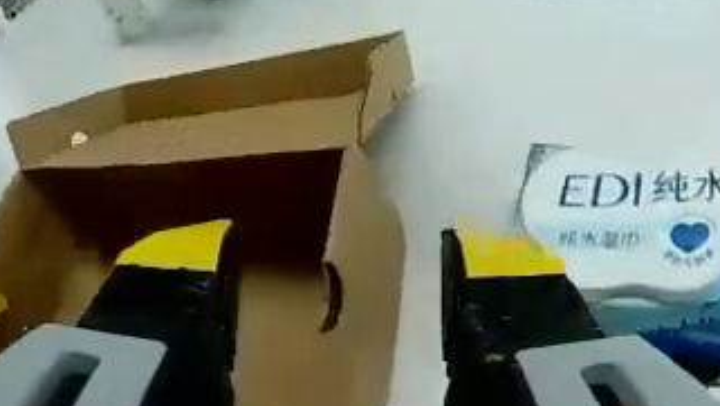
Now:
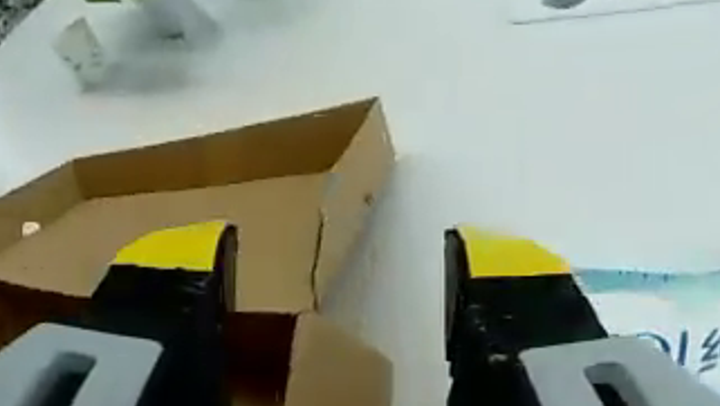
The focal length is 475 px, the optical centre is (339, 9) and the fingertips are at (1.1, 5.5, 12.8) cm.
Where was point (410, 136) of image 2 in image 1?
[426, 69]
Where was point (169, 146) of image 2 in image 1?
[215, 72]
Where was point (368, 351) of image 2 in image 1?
[391, 211]
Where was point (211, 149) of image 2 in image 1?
[255, 73]
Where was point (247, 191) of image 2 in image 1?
[285, 108]
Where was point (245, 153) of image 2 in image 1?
[285, 76]
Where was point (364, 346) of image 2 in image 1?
[390, 208]
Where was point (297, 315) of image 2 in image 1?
[343, 149]
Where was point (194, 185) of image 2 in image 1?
[233, 106]
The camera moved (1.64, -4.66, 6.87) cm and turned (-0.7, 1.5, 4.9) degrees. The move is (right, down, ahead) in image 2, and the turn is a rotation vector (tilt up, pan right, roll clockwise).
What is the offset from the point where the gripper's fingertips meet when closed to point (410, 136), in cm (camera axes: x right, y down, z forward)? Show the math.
In image 1: (426, 69)
Lens distortion: small
Without the rotation = (426, 69) rotated by (0.7, -1.5, -4.9) degrees = (418, 56)
Disparity in y = 56 - 136 = -80 px
Pixels from centre = 56 - 9 = 47 px
Depth = (focal length · move down - pixels from centre · move ahead) / disparity = (475 · (-4.66) - 47 · 6.87) / (-80) = (-2213.5 - 322.89) / (-80) = -2536.39 / (-80) = 31.7 cm
Right of the camera ≈ 4.9 cm
Down from the camera ≈ 8.7 cm
From the fingertips = (right, down, depth) - fingertips = (4.9, 8.7, 31.7) - (1.1, 5.5, 12.8) = (3.8, 3.2, 18.9) cm
Is that point where the fingertips would close? no
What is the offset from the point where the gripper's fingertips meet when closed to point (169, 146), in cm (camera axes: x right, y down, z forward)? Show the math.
In image 1: (215, 72)
Lens distortion: too large to triangulate
Depth ≈ 34.0 cm
Right of the camera ≈ -13.1 cm
Down from the camera ≈ 10.6 cm
From the fingertips = (right, down, depth) - fingertips = (-13.1, 10.6, 34.0) - (1.1, 5.5, 12.8) = (-14.2, 5.1, 21.2) cm
Is that point where the fingertips would close? no
